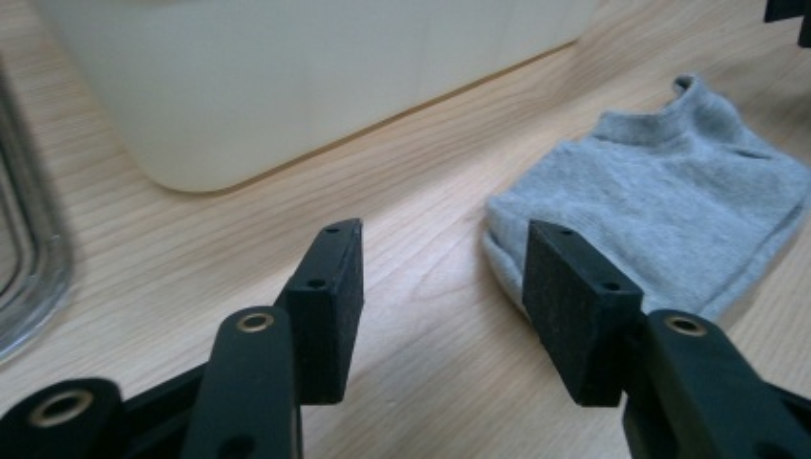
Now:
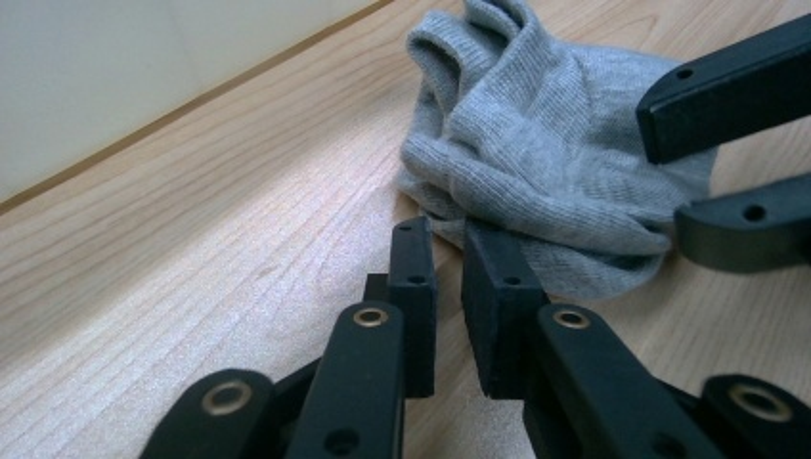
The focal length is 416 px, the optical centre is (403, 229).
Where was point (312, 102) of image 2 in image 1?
[480, 123]
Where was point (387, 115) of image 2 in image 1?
[533, 137]
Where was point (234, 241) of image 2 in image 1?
[443, 199]
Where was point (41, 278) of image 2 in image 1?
[325, 203]
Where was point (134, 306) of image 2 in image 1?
[387, 227]
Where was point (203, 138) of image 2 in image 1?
[411, 136]
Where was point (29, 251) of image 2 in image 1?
[315, 187]
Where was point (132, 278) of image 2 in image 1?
[382, 211]
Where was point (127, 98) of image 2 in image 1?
[379, 101]
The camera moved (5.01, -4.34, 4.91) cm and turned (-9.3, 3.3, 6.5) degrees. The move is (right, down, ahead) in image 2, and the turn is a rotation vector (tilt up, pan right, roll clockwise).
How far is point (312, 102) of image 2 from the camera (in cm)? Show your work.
Match in image 1: (480, 123)
Lens distortion: small
Corrected for the turn = (480, 123) rotated by (9.3, -3.3, -6.5) degrees = (442, 41)
Parallax in x = 442 − 312 = 130 px
Pixels from centre = 442 − 403 = 39 px
Depth = (focal length × move right − pixels from centre × move ahead) ÷ parallax = (416 × 5.01 − 39 × 4.91) ÷ 130 = (2084.16 − 191.49) ÷ 130 = 1892.67 ÷ 130 = 14.6 cm
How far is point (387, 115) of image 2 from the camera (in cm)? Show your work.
Match in image 1: (533, 137)
Lens distortion: small
Corrected for the turn = (533, 137) rotated by (9.3, -3.3, -6.5) degrees = (498, 51)
Parallax in x = 498 − 387 = 111 px
Pixels from centre = 498 − 403 = 95 px
Depth = (focal length × move right − pixels from centre × move ahead) ÷ parallax = (416 × 5.01 − 95 × 4.91) ÷ 111 = (2084.16 − 466.45) ÷ 111 = 1617.71 ÷ 111 = 14.6 cm
